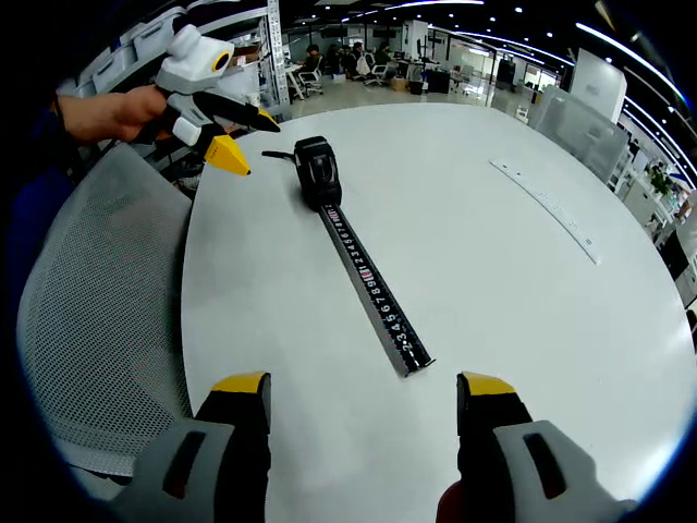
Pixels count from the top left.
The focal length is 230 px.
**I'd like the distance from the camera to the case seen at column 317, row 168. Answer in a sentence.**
The depth of the case seen at column 317, row 168 is 26.4 centimetres.

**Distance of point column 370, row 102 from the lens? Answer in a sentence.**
Looking through the camera, point column 370, row 102 is about 294.9 centimetres away.

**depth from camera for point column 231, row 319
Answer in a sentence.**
Point column 231, row 319 is at a depth of 20.9 centimetres.

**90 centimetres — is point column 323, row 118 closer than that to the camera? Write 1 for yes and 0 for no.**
1

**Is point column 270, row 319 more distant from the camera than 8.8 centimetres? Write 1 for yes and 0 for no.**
1

